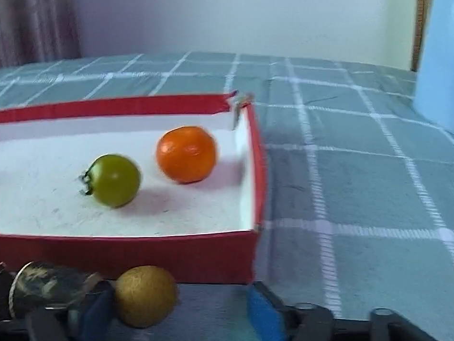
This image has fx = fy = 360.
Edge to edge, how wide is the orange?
Best guess: 4.3 centimeters.
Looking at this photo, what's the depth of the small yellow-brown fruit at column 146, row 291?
The camera is 12.9 centimeters from the small yellow-brown fruit at column 146, row 291.
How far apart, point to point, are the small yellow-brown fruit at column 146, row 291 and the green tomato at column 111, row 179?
Best guess: 10.9 centimeters.
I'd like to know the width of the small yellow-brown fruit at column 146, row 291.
It's about 2.4 centimeters across.
